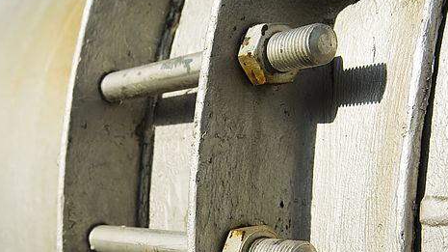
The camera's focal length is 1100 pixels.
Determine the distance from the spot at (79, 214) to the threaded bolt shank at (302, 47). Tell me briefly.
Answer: Roughly 23 centimeters in a straight line.
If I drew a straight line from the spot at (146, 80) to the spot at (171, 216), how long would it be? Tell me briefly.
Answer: Close to 10 centimeters.
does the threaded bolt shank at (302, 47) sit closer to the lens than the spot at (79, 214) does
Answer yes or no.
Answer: Yes
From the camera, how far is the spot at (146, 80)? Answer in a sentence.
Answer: I'd estimate 79 centimeters.
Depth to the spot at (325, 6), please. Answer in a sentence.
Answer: I'd say 73 centimeters.
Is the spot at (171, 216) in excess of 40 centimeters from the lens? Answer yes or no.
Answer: Yes
